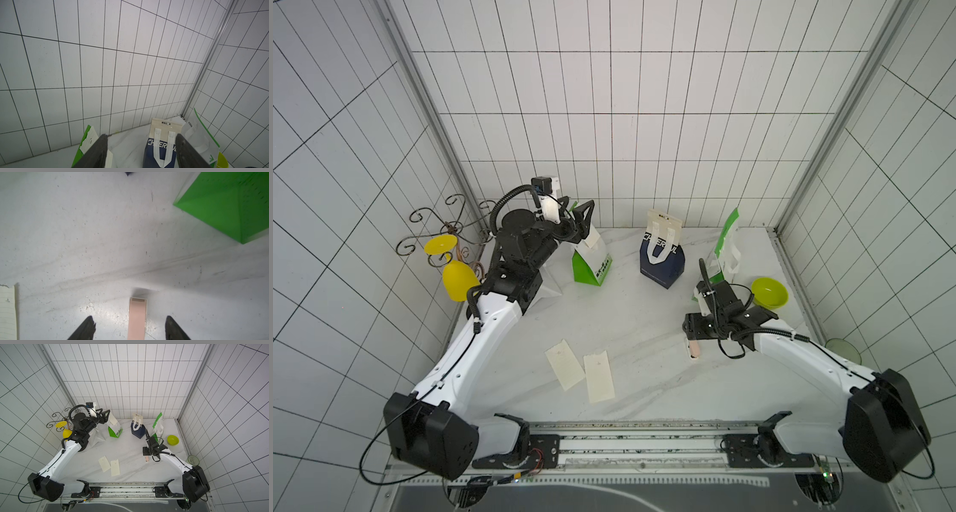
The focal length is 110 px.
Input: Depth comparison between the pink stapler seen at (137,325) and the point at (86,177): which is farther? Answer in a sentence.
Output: My answer is the point at (86,177).
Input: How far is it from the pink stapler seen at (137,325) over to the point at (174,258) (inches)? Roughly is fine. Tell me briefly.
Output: Roughly 4 inches in a straight line.
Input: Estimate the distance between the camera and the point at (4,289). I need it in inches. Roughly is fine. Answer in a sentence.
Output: It's 8 inches away.
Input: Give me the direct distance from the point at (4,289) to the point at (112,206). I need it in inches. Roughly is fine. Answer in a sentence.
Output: The distance is about 11 inches.
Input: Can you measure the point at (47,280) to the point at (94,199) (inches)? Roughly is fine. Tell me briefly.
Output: approx 7 inches
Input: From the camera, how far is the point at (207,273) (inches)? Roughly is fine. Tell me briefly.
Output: Looks like 6 inches.
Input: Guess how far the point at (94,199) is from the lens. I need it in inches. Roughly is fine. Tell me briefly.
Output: About 8 inches from the camera.
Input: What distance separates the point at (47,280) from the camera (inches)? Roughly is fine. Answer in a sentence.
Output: It's 8 inches away.
